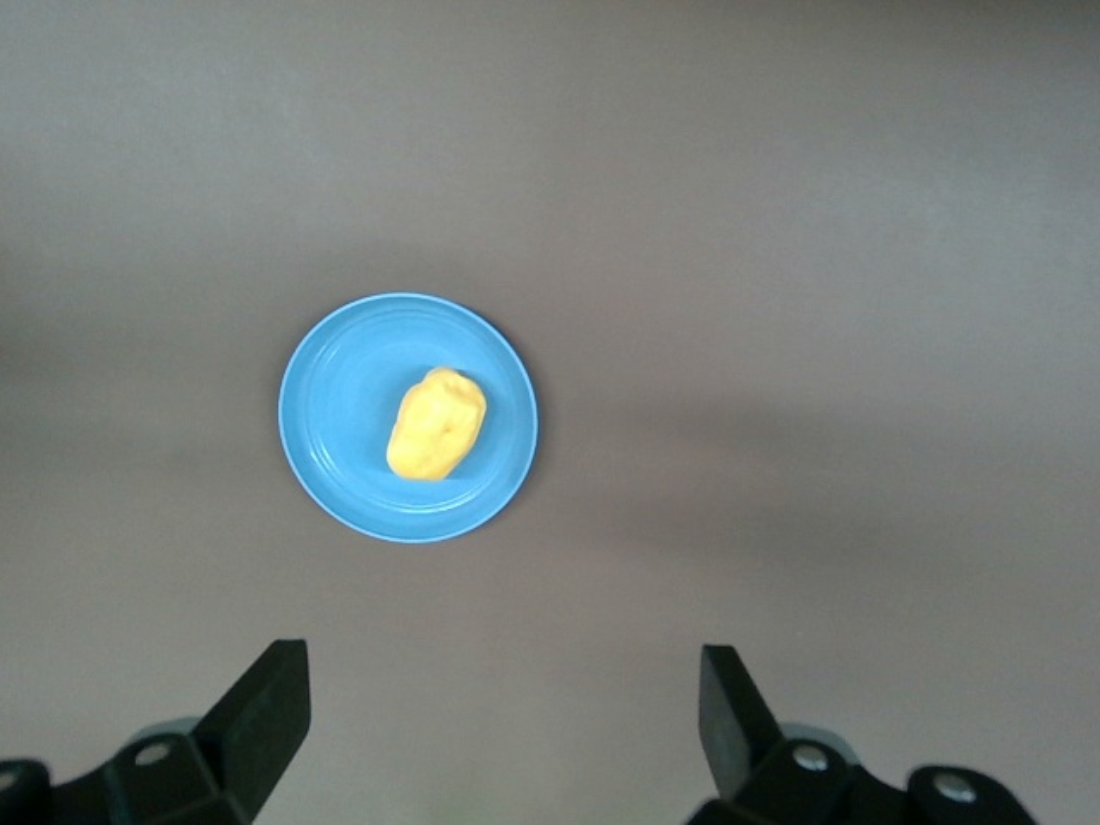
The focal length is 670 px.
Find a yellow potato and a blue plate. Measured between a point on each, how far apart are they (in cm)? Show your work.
Yellow potato: pixel (440, 413), depth: about 47.8 cm
Blue plate: pixel (356, 361), depth: about 51.6 cm
Offset in the image plane: about 8.3 cm
Depth offset = 51.6 - 47.8 = 3.8 cm
Straight-line distance = sqrt(offset in the image plane^2 + depth offset^2) = sqrt(8.3^2 + 3.8^2) = 9.1 cm
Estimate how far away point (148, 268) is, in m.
0.50
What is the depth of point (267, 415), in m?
0.53
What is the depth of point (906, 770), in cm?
61.1
